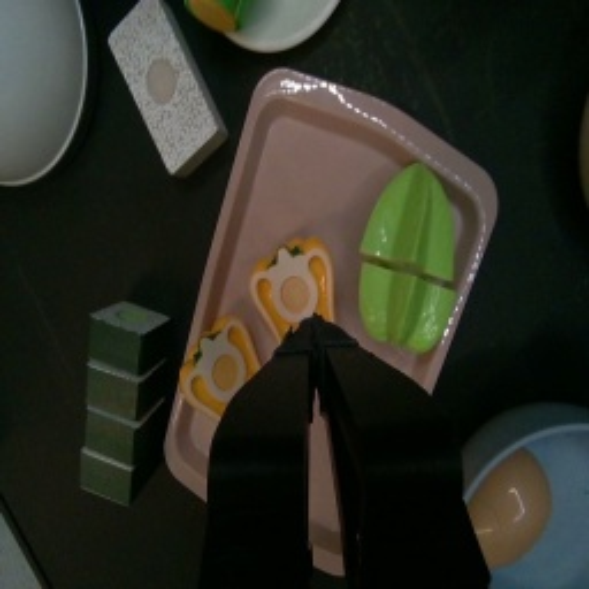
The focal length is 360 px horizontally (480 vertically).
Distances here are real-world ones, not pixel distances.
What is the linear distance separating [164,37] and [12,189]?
15.3cm

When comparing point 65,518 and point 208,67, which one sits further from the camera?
point 65,518

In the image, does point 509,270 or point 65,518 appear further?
point 65,518

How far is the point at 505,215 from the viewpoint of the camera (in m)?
0.21

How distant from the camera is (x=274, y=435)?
75 mm

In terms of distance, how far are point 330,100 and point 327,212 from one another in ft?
0.16

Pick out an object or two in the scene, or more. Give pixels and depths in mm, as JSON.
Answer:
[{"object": "pink tray", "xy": [268, 208], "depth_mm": 233}]

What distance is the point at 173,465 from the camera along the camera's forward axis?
255mm

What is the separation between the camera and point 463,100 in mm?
209

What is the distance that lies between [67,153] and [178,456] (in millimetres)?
174

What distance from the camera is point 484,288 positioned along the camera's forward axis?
218 millimetres

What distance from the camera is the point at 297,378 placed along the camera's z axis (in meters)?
0.10

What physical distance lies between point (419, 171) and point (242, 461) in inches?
6.40

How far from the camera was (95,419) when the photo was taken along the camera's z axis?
0.23 m

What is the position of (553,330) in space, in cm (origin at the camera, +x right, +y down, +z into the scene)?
(15.4, 1.7, 21.4)

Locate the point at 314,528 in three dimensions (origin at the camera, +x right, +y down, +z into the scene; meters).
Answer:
(0.012, 0.124, 0.252)

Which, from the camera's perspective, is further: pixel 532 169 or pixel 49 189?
pixel 49 189

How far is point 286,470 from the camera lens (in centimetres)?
7.1
